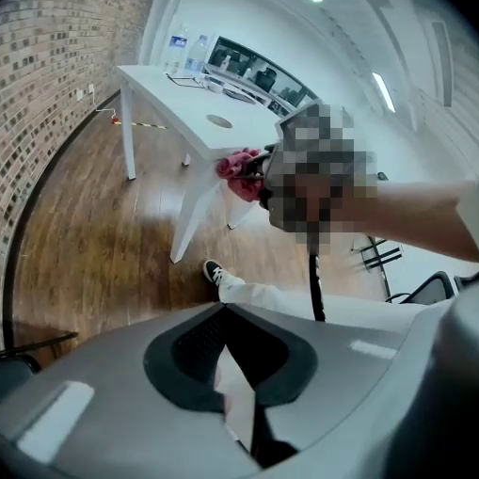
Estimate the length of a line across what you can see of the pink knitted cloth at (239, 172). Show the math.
True size ≈ 8.7 cm
Endpoints: (237, 152), (242, 198)
Size in the image = √((242 − 237)² + (198 − 152)²) = 46 px
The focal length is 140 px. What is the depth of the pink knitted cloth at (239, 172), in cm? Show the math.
Distance from the camera = focal length × true size ÷ size in the image = 140 × 8.7 ÷ 46 = 26.5 cm
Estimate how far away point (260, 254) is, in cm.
110.6
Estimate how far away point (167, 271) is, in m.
0.80
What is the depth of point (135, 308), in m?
0.65
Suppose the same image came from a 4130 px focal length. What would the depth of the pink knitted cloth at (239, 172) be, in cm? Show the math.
Distance from the camera = focal length × true size ÷ size in the image = 4130 × 8.7 ÷ 46 = 781.1 cm
